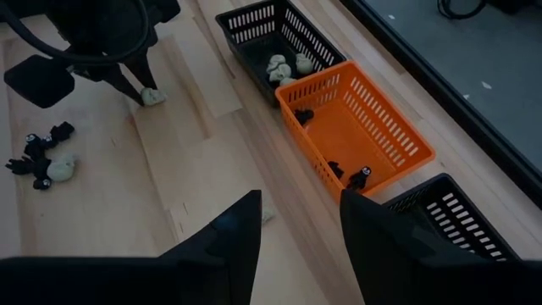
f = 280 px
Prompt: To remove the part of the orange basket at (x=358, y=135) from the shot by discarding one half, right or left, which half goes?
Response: right

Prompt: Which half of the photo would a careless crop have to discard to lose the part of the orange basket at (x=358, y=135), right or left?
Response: right

